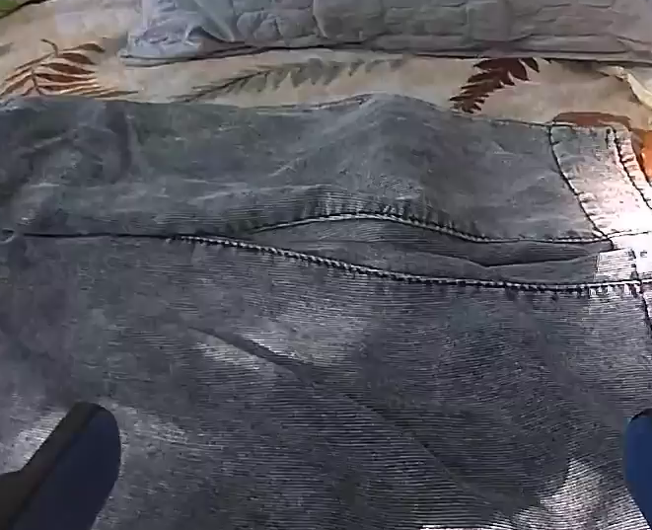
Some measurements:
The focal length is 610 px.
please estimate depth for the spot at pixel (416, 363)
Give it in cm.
26.5 cm.
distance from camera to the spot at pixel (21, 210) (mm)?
318 mm.
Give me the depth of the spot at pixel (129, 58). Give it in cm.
53.8 cm.
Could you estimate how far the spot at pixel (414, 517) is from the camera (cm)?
21.2 cm.
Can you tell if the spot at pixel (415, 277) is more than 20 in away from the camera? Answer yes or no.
No.
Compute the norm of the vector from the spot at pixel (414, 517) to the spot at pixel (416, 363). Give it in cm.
7.4 cm.
